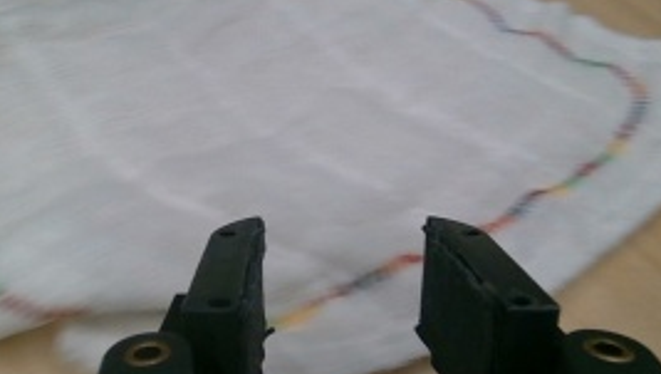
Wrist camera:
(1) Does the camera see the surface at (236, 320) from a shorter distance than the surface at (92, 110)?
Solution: yes
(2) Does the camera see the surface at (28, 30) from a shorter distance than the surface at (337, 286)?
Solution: no
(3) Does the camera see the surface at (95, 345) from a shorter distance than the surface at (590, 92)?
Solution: yes
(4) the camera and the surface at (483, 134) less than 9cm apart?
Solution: no
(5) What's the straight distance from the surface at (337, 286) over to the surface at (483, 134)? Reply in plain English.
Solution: The surface at (337, 286) and the surface at (483, 134) are 8.8cm apart.
